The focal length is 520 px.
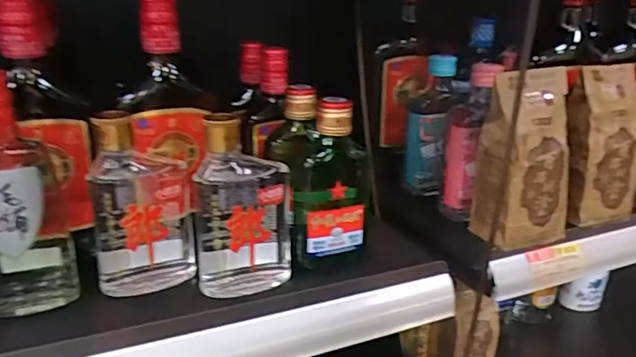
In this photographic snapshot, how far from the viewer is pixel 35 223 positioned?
33.9 centimetres

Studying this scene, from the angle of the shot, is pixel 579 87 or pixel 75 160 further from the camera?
pixel 579 87

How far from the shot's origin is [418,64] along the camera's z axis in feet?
1.93

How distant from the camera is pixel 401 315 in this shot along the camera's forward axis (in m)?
0.39

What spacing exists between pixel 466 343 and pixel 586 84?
14.92 inches

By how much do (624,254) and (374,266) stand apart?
0.24 meters

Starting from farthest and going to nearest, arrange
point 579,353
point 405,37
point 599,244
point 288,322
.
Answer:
point 579,353
point 405,37
point 599,244
point 288,322

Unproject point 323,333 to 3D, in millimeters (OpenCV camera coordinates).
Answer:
(4, 107, 359)

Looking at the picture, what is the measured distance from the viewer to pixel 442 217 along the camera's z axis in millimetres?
518

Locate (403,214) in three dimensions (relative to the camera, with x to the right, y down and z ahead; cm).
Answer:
(8.7, 3.6, 53.0)

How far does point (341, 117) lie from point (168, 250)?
171 mm

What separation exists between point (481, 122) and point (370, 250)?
15.9 cm

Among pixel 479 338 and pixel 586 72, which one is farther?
pixel 479 338

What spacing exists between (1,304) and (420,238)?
1.111 ft

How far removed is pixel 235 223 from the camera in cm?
36.0

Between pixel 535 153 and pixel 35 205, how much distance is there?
0.38 m

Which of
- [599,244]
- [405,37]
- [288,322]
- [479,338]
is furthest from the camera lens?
[479,338]

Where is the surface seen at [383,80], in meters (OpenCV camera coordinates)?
(0.076, -0.113, 0.601)

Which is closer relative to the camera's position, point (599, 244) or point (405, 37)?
point (599, 244)

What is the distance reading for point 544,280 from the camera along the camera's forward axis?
0.45 metres

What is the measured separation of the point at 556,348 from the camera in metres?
0.80

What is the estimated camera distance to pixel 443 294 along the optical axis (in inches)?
15.87

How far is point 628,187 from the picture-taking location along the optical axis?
0.51 metres
